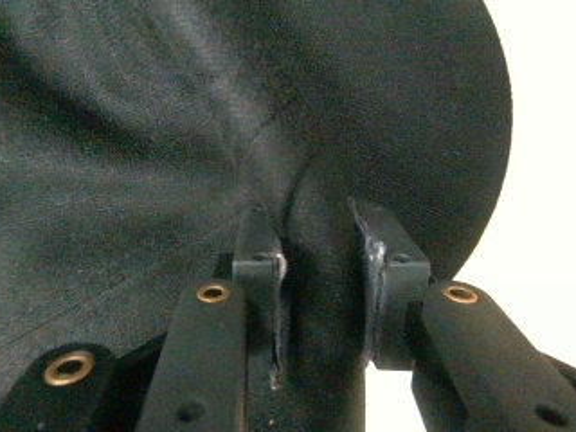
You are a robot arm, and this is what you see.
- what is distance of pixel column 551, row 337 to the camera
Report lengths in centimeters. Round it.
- Pixel column 551, row 337 appears at a camera distance of 31 cm.
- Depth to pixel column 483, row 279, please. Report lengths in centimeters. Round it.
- The distance from the camera to pixel column 483, row 279 is 32 cm.
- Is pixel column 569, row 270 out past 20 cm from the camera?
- Yes.
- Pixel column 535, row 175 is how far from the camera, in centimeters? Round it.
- Pixel column 535, row 175 appears at a camera distance of 31 cm.
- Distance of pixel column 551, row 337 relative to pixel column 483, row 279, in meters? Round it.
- Measured point to point, pixel column 483, row 279 and pixel column 551, row 337 are 0.06 m apart.
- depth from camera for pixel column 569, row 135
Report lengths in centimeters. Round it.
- In this image, the depth of pixel column 569, row 135 is roughly 30 cm.
